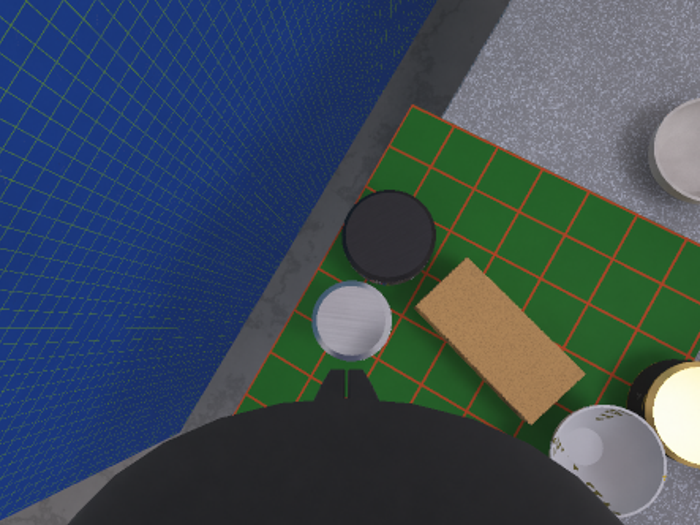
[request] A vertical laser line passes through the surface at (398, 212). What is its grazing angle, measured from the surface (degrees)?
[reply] 90
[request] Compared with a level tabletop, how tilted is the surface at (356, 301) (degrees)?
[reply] 0
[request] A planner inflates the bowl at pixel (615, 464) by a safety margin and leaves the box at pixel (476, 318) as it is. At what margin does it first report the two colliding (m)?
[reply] 0.013
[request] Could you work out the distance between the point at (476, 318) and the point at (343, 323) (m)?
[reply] 0.144
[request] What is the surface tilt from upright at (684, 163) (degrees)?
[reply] 90
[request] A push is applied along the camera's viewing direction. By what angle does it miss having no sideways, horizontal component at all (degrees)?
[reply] 11
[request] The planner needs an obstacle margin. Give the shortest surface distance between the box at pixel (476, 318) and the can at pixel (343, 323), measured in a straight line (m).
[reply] 0.023
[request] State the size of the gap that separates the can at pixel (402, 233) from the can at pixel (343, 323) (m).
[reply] 0.014
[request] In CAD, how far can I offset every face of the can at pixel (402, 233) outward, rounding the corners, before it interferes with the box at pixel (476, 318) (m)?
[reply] 0.020
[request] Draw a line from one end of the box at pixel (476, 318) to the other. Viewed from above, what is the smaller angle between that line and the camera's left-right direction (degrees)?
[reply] 47
